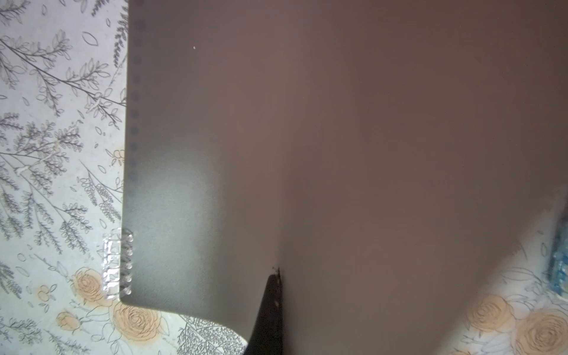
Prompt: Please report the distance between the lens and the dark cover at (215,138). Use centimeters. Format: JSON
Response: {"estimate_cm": 11}

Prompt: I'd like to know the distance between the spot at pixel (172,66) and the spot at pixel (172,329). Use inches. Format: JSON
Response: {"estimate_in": 7}

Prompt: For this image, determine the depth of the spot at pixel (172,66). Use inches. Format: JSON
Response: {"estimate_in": 4}

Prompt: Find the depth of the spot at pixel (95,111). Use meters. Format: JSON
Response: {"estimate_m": 0.11}

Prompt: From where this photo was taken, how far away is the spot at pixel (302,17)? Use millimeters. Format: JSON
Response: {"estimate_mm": 99}

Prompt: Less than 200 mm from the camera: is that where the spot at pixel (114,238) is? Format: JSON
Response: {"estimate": true}

